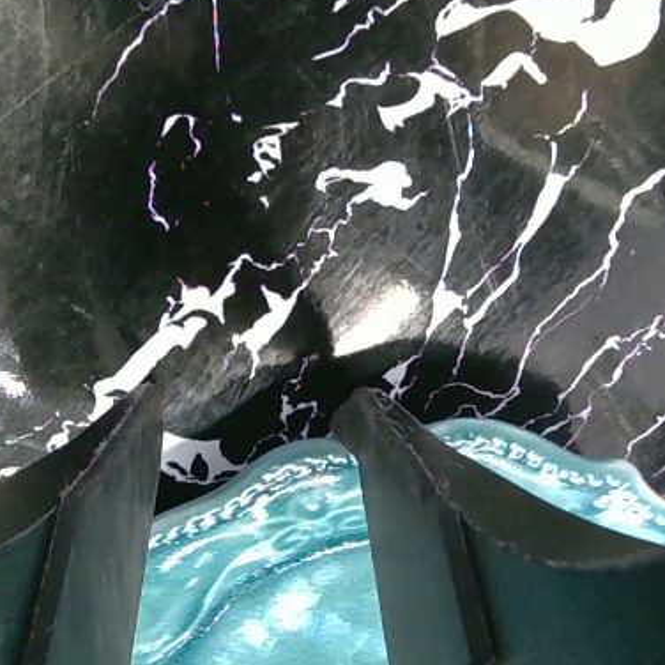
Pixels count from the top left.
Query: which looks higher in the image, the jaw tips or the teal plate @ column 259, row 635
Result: the jaw tips
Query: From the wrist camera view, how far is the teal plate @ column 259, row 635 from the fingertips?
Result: 6.9 centimetres
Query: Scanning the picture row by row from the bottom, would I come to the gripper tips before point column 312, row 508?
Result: no
